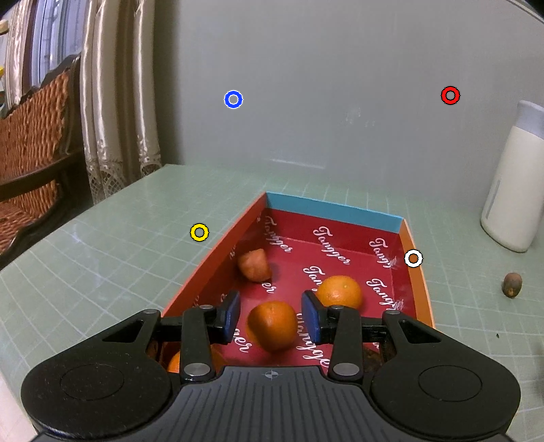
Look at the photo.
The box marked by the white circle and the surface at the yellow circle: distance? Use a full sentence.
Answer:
The box marked by the white circle and the surface at the yellow circle sit about 24.6 centimeters from each other.
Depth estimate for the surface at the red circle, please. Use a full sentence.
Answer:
In this image, the depth of the surface at the red circle is roughly 32.8 centimeters.
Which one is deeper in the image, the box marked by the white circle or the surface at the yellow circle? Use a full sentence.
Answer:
Ranking the surface at the yellow circle and the box marked by the white circle by depth, the farther comes out as the surface at the yellow circle.
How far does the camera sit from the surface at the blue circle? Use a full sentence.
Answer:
The distance from the camera to the surface at the blue circle is 49.0 centimeters.
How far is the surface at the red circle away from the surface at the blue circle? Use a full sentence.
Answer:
Between the surface at the red circle and the surface at the blue circle, the distance is 44.4 centimeters.
